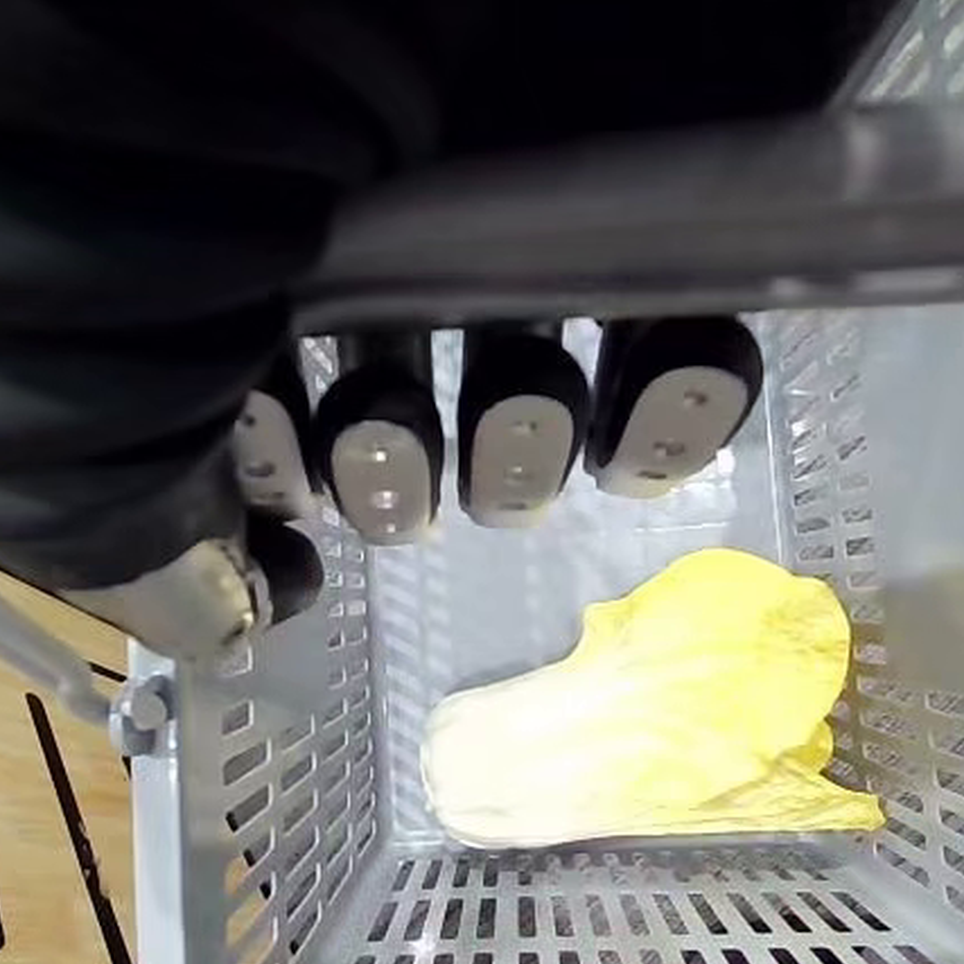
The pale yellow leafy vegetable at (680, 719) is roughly 10.1 centimeters across.
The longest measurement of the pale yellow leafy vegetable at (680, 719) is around 16.2 centimeters.
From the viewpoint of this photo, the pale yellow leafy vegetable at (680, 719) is 28.1 centimeters away.
